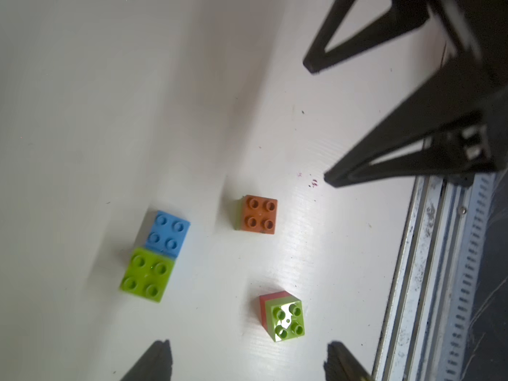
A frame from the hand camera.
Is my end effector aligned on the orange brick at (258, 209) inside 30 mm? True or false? true
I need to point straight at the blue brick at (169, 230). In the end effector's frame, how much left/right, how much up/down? You'd move 73 mm left and 23 mm down.
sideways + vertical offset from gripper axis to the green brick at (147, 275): Shift 76 mm left and 30 mm down.
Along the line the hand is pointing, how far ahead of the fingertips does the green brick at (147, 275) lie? Still 80 mm.
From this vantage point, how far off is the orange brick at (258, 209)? I'd say 243 mm.
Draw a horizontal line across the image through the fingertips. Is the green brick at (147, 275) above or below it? In the image, the green brick at (147, 275) is above the fingertips.
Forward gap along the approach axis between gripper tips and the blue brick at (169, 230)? 130 mm in the pointing direction.
